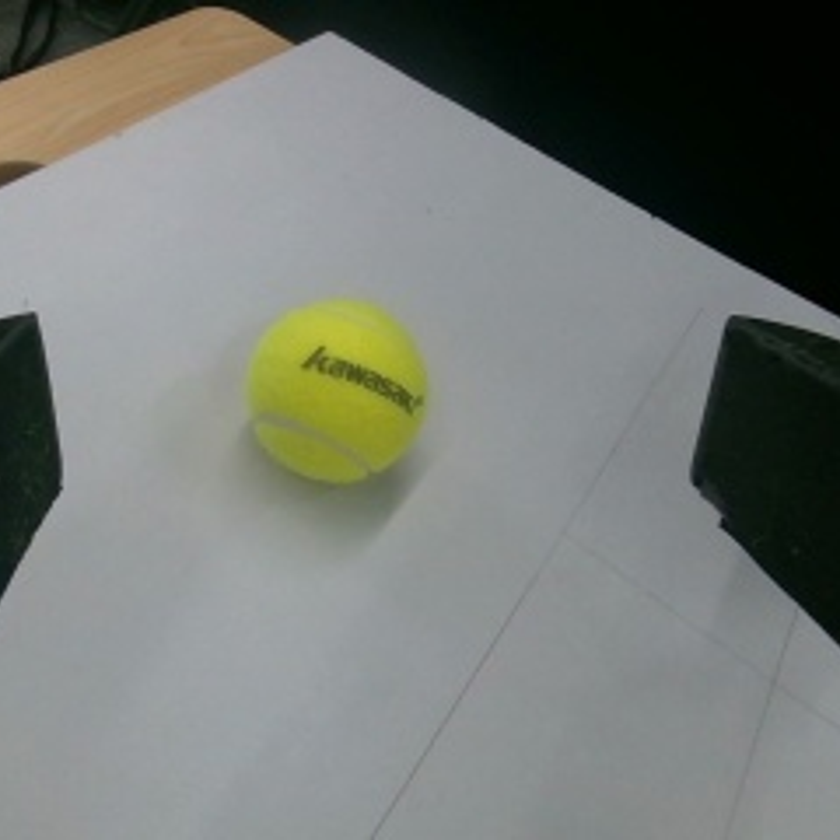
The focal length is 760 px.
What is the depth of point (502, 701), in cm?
25.7
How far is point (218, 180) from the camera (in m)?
0.401
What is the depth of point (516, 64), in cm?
110.0
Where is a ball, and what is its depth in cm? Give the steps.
Location: (337, 386)
Edge pixels: (321, 482), (352, 299)
Size in pixels = √((352 − 321)² + (482 − 299)²) = 186 px
Real size ≈ 6.5 cm
Distance from the camera = focal length × real size / size in pixels = 760 × 6.5 / 186 = 26.6 cm
